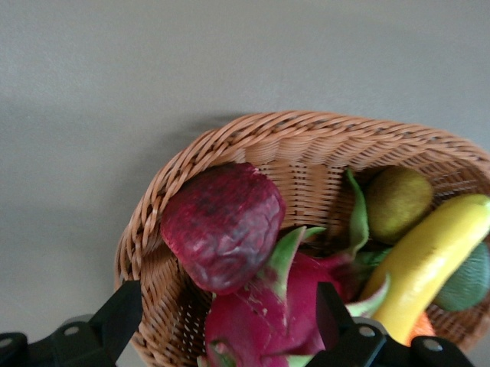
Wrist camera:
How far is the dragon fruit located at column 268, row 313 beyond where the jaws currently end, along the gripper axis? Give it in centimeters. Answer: Roughly 1.5 centimeters.
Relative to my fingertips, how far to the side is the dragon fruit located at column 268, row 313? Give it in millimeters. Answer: Right by 23 millimeters.
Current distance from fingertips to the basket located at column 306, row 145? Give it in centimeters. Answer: Roughly 12.3 centimeters.
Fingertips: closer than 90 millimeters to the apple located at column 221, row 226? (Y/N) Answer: Y.
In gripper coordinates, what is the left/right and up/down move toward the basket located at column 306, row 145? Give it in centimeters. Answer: Right by 5.5 centimeters, up by 8.8 centimeters.
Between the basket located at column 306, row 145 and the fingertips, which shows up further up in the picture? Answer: The basket located at column 306, row 145.
